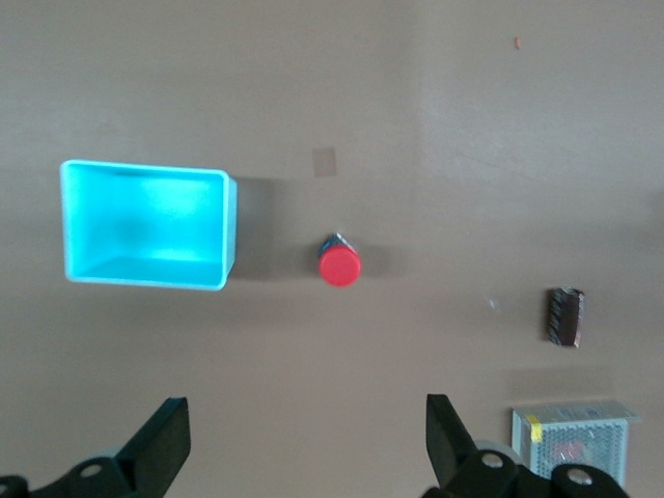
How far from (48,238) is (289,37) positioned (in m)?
0.330

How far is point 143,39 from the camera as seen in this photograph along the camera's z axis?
15.53 inches

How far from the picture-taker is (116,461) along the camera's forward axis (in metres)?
0.112

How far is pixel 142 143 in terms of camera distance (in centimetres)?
41.3

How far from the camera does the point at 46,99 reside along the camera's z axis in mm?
401

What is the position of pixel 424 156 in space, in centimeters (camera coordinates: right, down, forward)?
(9.5, -10.3, 42.4)

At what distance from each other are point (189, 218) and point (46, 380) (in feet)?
0.832

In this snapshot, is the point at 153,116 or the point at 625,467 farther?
the point at 625,467

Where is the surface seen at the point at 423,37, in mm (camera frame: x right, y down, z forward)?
(89, -217, 402)

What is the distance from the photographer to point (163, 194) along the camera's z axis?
42.2cm

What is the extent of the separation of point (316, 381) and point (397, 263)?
0.544 ft

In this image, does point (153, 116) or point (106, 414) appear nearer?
point (153, 116)

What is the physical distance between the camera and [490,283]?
0.451 m

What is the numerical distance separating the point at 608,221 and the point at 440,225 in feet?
0.621

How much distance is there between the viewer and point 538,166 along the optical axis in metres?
0.429

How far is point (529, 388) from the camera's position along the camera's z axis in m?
0.476

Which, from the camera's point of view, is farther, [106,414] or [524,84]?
[106,414]

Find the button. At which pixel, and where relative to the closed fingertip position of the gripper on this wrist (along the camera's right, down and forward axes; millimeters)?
(340, 266), offset (15, -51, 199)

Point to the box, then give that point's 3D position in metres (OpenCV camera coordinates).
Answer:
(145, 223), at (-0.202, -0.032, 0.427)
